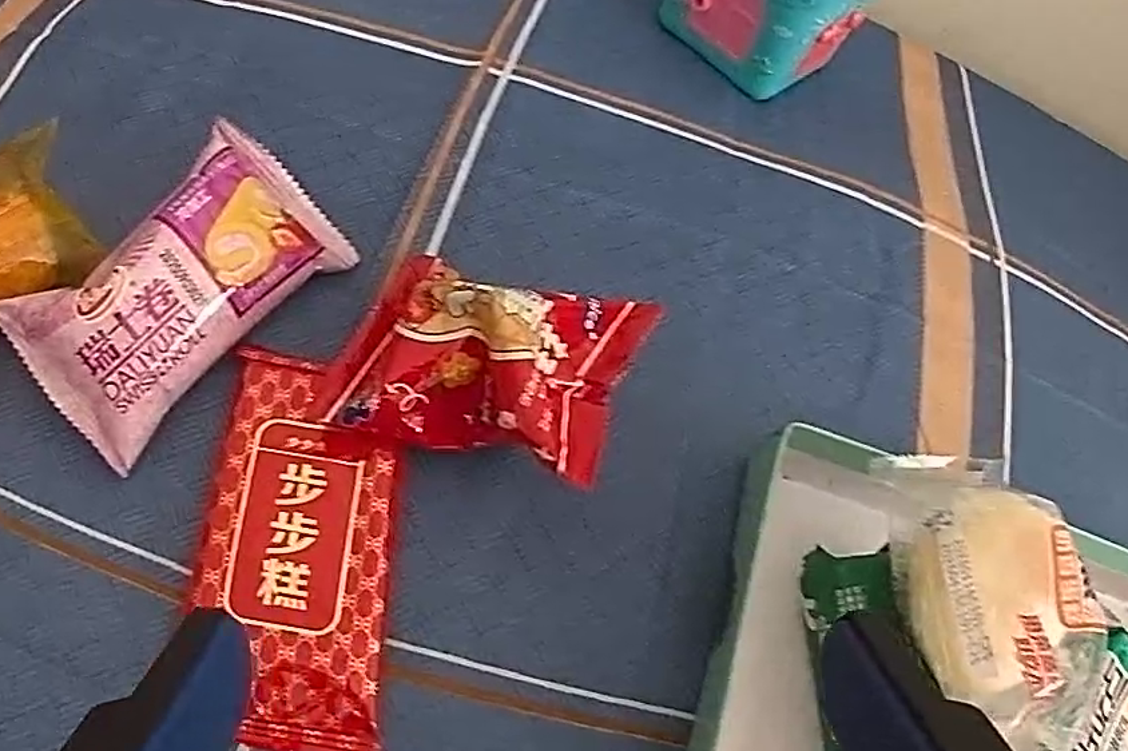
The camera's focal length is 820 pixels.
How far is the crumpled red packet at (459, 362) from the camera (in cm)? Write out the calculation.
Real size ≈ 7.7 cm
Edges: (350, 340), (613, 394)
Size in the image = √((613 − 350)² + (394 − 340)²) = 268 px
Depth = focal length × real size ÷ size in the image = 820 × 7.7 ÷ 268 = 23.6 cm
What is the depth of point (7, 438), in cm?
22.1
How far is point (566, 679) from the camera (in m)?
0.23
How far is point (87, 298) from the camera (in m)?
0.21
